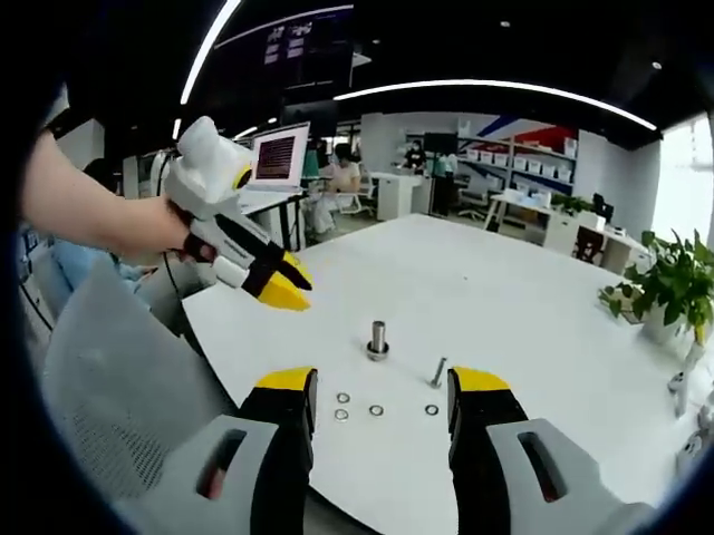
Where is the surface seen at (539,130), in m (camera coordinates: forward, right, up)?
(3.766, 3.740, 3.103)

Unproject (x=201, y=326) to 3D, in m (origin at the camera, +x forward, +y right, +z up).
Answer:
(0.378, -0.364, -0.125)

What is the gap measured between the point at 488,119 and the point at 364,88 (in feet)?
9.962

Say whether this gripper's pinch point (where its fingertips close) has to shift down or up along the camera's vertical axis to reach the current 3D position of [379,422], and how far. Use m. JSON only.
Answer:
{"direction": "down", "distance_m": 0.146}

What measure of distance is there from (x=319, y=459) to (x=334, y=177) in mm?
2696

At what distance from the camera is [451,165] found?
4.022 metres

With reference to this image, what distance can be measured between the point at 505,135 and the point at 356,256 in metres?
5.679

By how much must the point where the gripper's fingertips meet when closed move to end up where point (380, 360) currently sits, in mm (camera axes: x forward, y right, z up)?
(229, -4, -97)

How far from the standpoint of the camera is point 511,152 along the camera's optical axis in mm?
4285

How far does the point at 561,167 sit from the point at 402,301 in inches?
217.35

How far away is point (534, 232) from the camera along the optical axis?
136.81 inches

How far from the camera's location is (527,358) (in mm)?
346

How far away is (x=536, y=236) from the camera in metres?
3.307

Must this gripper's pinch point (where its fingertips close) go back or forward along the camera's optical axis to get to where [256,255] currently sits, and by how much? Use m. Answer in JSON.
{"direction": "forward", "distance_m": 0.096}

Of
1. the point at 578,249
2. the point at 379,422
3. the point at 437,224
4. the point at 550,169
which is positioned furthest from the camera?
the point at 550,169

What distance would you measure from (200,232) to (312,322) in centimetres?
31.2

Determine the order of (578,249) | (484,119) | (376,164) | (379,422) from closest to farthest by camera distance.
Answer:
(379,422) < (578,249) < (484,119) < (376,164)

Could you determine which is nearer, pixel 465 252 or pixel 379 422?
pixel 379 422

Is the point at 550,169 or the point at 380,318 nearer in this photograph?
the point at 380,318

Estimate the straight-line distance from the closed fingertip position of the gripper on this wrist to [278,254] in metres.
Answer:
0.172

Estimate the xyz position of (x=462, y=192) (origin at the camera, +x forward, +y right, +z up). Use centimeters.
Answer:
(497.5, 197.3, 169.2)

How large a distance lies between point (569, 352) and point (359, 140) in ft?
22.336

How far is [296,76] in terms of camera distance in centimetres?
56.9

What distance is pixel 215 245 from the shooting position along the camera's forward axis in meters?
0.163

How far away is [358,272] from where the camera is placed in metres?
0.633

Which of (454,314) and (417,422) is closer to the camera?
(417,422)

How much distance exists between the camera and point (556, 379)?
289 millimetres
